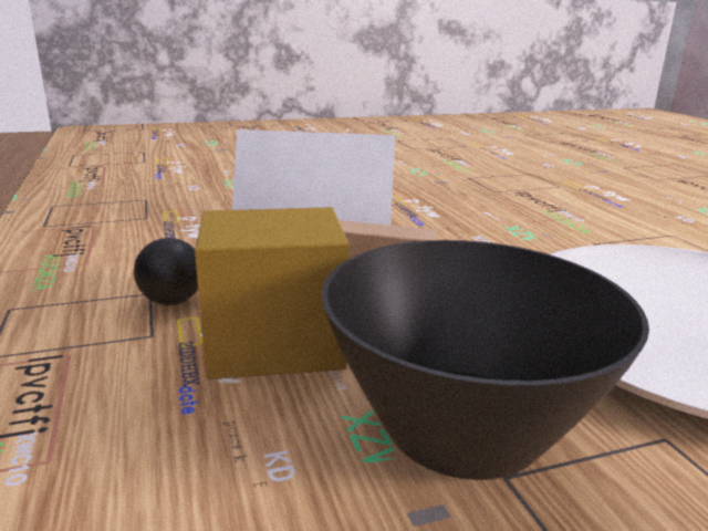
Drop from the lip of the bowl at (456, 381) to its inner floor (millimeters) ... 61
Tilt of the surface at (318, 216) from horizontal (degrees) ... 0
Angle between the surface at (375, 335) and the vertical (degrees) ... 26
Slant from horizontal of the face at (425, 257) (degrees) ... 72
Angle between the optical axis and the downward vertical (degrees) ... 67
